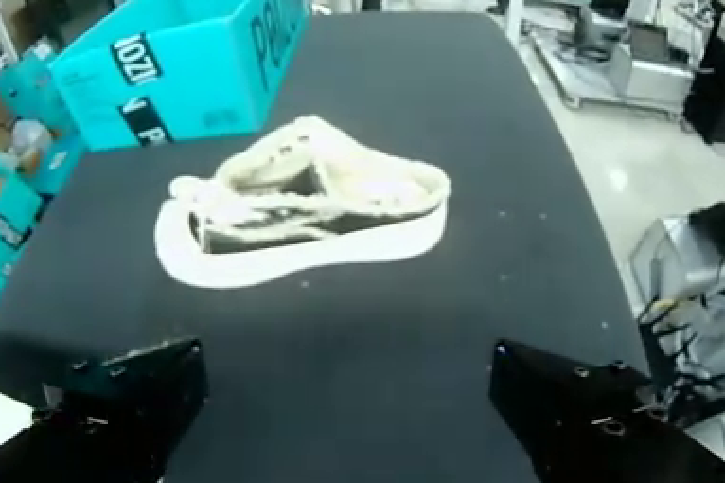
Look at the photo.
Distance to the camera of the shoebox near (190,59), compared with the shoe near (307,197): farther.
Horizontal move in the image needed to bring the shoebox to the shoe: right.
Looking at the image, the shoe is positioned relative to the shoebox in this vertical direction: down.
